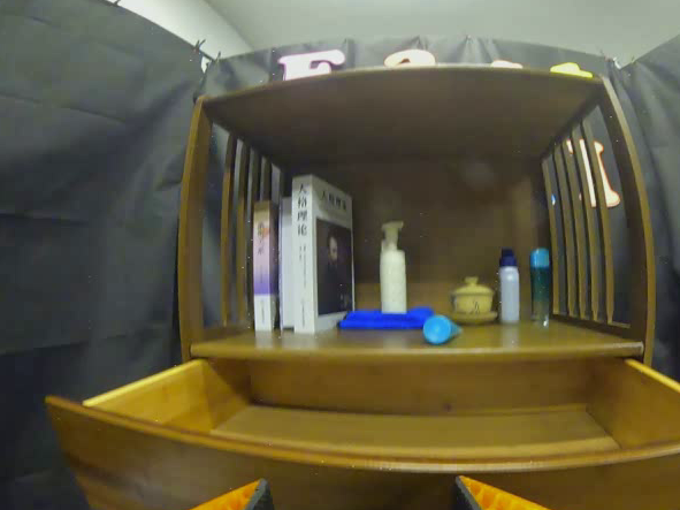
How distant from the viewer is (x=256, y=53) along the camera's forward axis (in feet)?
4.57

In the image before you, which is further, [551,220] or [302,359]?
[551,220]

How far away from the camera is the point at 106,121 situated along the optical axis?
0.94 metres

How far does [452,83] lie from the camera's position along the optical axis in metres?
0.42

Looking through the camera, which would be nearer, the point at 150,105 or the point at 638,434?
the point at 638,434

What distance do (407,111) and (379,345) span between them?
38.6 cm

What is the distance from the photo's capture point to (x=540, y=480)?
0.12m

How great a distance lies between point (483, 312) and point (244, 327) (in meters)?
0.38

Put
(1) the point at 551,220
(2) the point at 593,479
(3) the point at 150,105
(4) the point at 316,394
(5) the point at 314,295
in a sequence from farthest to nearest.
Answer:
1. (3) the point at 150,105
2. (1) the point at 551,220
3. (5) the point at 314,295
4. (4) the point at 316,394
5. (2) the point at 593,479

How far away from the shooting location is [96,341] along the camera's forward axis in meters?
0.83

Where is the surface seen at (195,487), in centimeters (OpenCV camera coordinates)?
(-8.8, 14.9, 16.7)

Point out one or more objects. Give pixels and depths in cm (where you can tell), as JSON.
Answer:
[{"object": "blue cylinder", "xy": [441, 329], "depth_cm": 38.3}, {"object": "folded blue cloth", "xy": [383, 319], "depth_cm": 57.0}, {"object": "white pump bottle", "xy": [392, 268], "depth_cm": 62.8}, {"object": "wooden countertop", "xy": [507, 342]}]

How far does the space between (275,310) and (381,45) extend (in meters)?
1.32

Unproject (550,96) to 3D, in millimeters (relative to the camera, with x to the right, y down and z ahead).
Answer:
(269, -262, 407)

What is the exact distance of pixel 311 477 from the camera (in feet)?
0.48

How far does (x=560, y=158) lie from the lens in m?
0.55

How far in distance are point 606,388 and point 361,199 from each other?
1.940ft

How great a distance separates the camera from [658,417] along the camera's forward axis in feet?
0.70
